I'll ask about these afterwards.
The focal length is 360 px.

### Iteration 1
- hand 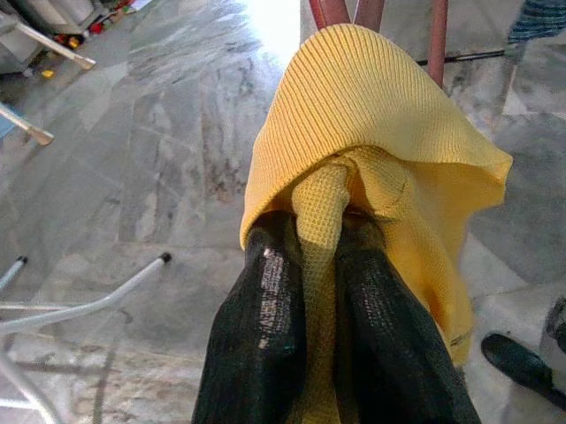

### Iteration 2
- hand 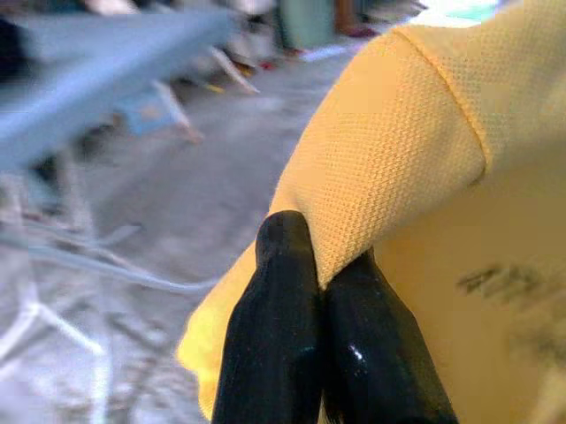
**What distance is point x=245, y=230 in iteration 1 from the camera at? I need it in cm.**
9.2 centimetres

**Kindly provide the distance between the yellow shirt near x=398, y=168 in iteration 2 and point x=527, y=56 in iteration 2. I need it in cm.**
3.9 centimetres

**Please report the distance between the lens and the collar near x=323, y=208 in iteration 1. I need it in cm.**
7.7 centimetres

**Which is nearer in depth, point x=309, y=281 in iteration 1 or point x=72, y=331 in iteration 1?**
Point x=309, y=281 in iteration 1

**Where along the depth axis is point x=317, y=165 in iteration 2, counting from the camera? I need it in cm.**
7.7 centimetres

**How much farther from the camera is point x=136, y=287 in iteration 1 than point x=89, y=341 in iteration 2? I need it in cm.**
15.6 centimetres

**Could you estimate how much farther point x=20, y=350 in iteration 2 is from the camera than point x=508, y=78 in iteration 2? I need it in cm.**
95.5 centimetres

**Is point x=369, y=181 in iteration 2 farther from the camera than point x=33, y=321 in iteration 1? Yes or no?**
No

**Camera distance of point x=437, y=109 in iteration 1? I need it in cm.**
10.1 centimetres

